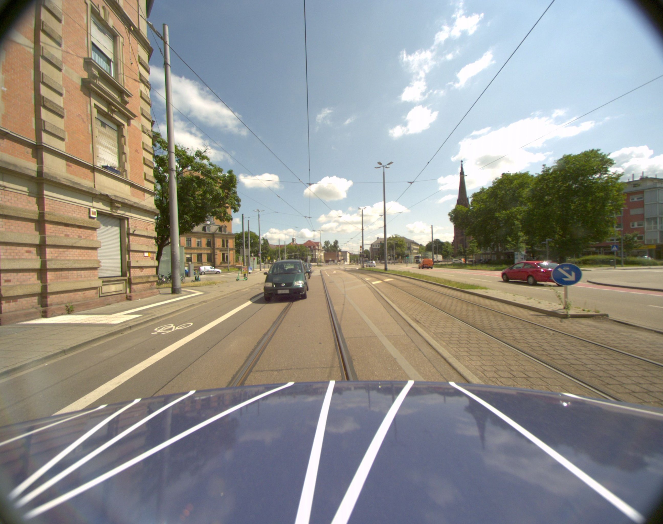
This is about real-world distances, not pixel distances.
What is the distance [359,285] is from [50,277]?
43.0 feet

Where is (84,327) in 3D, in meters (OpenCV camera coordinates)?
(-6.54, 1.65, 6.14)

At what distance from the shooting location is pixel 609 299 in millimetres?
8821

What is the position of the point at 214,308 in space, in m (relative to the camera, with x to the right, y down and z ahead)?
(-4.53, 1.70, 8.96)

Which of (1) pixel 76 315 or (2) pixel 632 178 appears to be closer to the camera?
(1) pixel 76 315

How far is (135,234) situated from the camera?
32.1 feet

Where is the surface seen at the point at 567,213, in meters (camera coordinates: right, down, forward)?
(38.58, -8.40, 38.28)

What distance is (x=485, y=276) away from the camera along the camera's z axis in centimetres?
2059

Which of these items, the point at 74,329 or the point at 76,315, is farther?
the point at 76,315

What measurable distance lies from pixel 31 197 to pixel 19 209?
19.0 inches

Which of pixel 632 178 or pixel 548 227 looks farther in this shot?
pixel 632 178

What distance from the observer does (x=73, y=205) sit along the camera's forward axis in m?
7.35

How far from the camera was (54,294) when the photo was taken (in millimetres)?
6703

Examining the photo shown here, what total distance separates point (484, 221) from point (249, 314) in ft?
181

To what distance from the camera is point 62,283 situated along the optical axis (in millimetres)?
6961

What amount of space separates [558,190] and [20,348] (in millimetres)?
56794

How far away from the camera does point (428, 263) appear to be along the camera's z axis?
40.3 metres

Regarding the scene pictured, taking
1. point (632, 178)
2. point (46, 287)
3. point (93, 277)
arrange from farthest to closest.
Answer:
point (632, 178) > point (93, 277) > point (46, 287)

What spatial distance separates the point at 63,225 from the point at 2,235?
125cm

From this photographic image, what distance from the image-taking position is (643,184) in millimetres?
49072

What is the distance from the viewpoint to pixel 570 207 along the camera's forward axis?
124ft

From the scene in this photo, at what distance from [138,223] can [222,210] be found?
9405 mm

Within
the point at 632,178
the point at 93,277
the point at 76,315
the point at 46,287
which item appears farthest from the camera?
the point at 632,178
